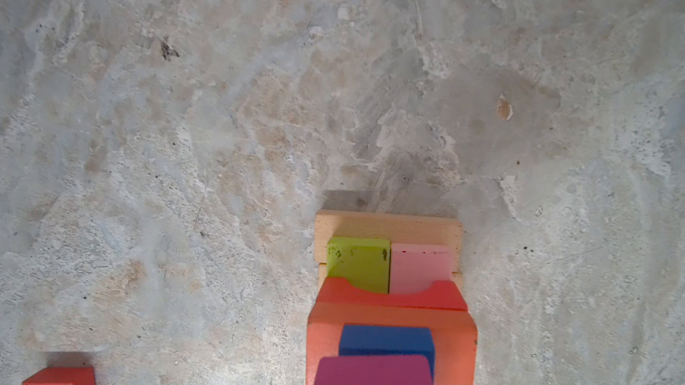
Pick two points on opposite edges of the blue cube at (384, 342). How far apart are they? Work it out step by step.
Actual size ≈ 3.1 cm
Edge pixels: (342, 332), (435, 354)
Size in the image = √((435 - 342)² + (354 - 332)²) = 96 px
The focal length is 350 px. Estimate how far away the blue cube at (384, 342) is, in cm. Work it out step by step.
Depth = focal length × actual size / size in the image = 350 × 3.1 / 96 = 11.3 cm
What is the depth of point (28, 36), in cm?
18.1
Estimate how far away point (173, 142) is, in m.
0.188
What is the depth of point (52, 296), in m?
0.203
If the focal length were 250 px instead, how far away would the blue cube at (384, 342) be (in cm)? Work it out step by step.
Depth = focal length × actual size / size in the image = 250 × 3.1 / 96 = 8.1 cm
